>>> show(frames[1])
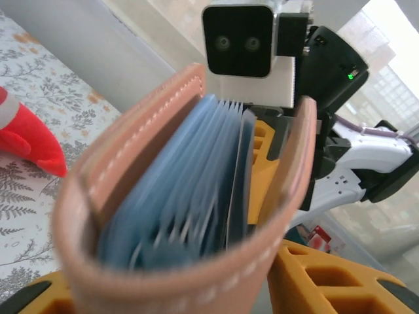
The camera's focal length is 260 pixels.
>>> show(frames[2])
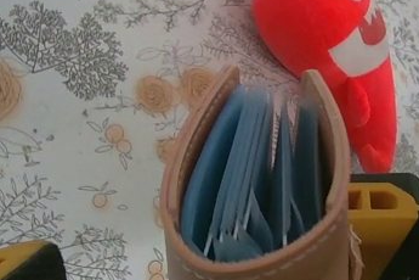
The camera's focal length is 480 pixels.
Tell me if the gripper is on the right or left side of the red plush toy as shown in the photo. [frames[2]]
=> left
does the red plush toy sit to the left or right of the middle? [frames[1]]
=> left
